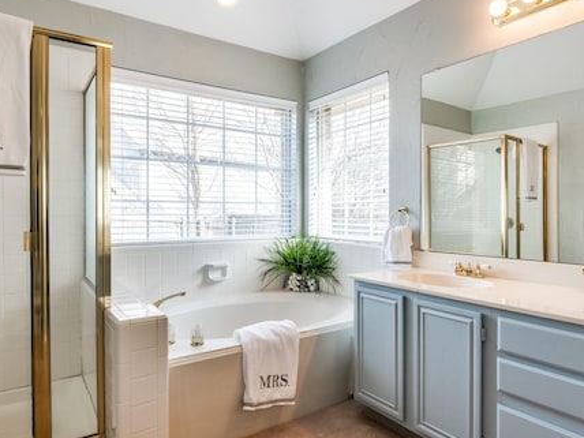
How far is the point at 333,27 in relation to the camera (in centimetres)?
314

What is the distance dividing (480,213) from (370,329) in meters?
0.91

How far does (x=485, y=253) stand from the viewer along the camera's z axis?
2.26 metres

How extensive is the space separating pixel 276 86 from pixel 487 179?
1.96 metres

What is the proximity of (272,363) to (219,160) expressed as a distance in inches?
68.1

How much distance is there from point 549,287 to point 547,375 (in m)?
0.63

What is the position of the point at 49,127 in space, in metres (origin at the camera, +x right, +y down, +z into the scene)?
(-1.13, -0.43, 1.92)

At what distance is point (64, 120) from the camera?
2047 mm

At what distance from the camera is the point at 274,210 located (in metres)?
3.54

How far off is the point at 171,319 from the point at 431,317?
70.3 inches

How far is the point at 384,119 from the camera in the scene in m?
2.92

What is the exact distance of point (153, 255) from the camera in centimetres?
292

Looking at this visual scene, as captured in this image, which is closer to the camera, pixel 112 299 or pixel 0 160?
pixel 0 160

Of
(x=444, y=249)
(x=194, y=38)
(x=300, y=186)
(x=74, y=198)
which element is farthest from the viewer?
(x=300, y=186)

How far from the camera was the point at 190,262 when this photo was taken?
3.08 metres

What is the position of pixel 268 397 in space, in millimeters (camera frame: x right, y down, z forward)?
(-126, 952, 2130)

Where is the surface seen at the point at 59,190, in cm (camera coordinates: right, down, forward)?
(-115, -14, 202)

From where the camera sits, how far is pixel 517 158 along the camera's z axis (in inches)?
82.9

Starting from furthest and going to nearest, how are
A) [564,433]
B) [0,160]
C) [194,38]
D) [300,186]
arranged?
[300,186]
[194,38]
[0,160]
[564,433]

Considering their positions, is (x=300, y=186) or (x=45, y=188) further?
(x=300, y=186)

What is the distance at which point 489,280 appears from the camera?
2159mm

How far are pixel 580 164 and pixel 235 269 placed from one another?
239 cm

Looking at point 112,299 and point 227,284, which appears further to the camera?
point 227,284
